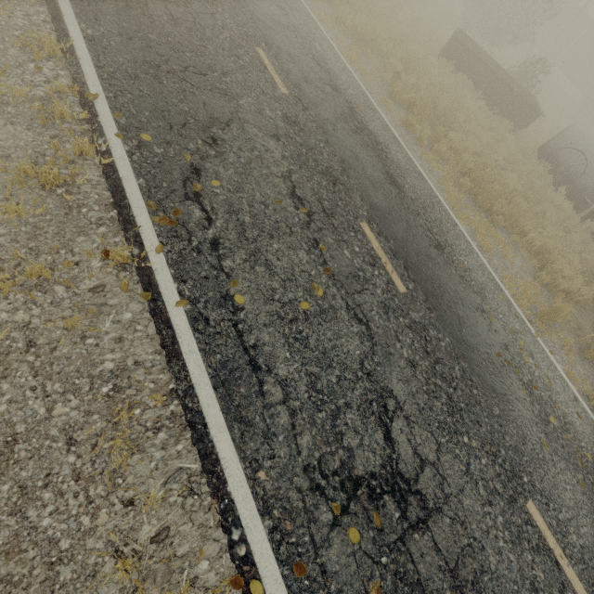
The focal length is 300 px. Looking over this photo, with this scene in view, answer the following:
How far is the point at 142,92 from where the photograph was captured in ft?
15.3

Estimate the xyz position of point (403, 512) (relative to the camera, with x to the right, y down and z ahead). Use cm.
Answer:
(122, 249, 342)

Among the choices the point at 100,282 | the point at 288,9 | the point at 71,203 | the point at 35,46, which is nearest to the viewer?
the point at 100,282

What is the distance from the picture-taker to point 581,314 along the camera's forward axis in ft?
31.0

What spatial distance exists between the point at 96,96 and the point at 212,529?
5640mm

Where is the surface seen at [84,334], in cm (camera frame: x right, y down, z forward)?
(-217, 38, 303)

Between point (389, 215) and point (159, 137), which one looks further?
point (389, 215)

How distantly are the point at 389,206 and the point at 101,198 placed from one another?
5130 millimetres

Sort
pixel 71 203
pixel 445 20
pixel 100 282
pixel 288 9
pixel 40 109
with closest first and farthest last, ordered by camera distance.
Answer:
pixel 100 282 < pixel 71 203 < pixel 40 109 < pixel 288 9 < pixel 445 20

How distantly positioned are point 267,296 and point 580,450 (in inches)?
254

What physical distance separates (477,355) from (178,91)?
6.92m

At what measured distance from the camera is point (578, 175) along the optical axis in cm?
1373

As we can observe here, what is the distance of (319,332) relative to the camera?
4039 millimetres

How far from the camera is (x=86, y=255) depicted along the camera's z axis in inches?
131

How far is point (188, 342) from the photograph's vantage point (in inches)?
130

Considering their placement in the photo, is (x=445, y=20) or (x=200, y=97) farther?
(x=445, y=20)

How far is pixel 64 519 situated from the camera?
2398 millimetres

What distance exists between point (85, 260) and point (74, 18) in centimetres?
451

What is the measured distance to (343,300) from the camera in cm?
448

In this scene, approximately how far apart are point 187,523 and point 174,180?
13.3 feet

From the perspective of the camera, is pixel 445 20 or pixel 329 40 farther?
pixel 445 20

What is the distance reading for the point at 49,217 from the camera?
3398 millimetres

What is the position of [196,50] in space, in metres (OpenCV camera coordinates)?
(-1.94, -4.76, 5.73)
